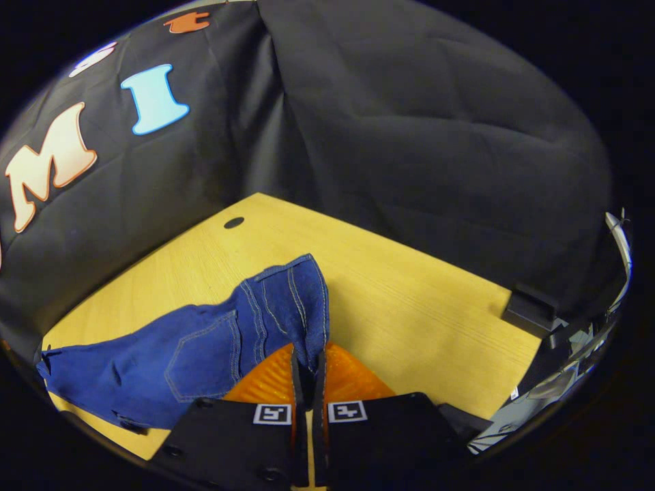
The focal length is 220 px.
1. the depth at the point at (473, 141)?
34.1 cm, roughly.
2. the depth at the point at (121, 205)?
37.2 cm, roughly.
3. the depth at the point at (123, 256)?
41.5 cm, roughly.
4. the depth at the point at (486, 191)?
37.8 cm, roughly.
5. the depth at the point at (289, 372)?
9.7 cm, roughly.
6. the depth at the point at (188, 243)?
48.5 cm, roughly.
